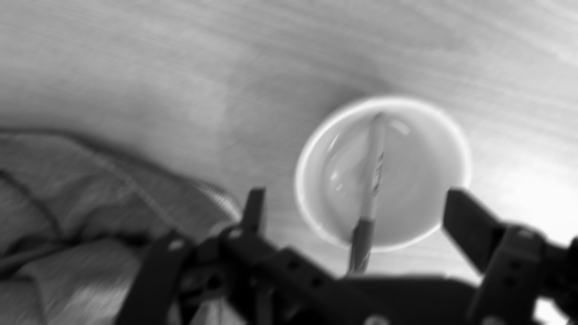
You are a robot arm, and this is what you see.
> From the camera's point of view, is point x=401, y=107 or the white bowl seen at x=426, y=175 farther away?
white bowl seen at x=426, y=175
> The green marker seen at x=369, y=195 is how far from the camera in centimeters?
25.9
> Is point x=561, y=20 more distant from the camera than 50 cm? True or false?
false
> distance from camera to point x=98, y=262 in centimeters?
28.1
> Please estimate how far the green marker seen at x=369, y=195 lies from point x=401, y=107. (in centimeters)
7.2
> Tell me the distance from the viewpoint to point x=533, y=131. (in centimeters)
29.4
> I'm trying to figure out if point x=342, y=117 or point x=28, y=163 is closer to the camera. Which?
point x=342, y=117
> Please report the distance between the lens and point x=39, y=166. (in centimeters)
30.0
